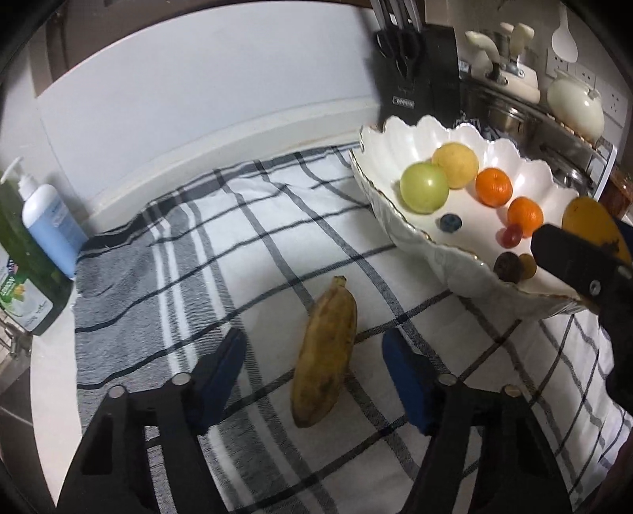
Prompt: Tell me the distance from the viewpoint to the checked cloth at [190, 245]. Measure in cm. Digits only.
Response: 22.4

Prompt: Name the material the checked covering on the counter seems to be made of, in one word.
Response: Fabric

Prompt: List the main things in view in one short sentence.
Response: A banana on a checked cloth, a white scalloped bowl of fruit, two bottles, a black holder with utensils, a teapot, a hanging white spoon and black gripper parts are in view.

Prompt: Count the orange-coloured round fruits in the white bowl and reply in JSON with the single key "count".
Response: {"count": 2}

